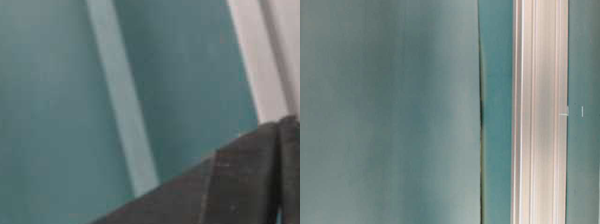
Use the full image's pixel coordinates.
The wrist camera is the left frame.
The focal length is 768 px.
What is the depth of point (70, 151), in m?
0.362
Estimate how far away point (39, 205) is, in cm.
36.2
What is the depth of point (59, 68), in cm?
36.5
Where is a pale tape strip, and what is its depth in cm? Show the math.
Pixel: (97, 12)
Endpoints: (88, 16), (116, 9)
Size in pixels = √((116 − 88)² + (16 − 9)²) = 29 px
Actual size ≈ 1.4 cm
Depth = focal length × actual size / size in pixels = 768 × 1.4 / 29 = 37.1 cm
